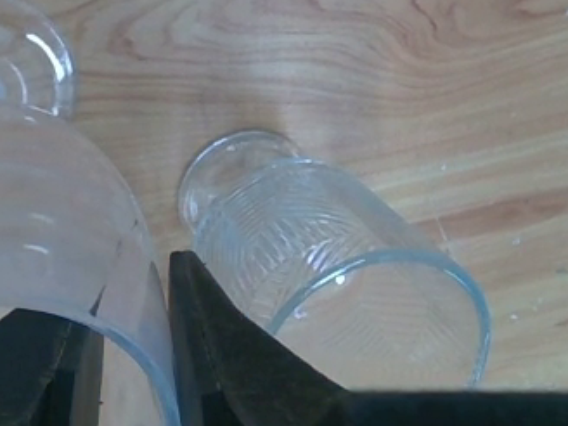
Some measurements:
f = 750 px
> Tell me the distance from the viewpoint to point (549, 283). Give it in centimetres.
37.6 centimetres
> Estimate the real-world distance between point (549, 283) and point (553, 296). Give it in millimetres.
9 millimetres
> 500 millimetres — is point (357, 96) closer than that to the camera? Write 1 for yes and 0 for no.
1
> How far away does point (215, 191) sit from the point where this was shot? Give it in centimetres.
29.6 centimetres
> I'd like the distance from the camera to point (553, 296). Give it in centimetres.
38.1 centimetres
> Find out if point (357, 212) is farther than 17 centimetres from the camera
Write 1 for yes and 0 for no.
1
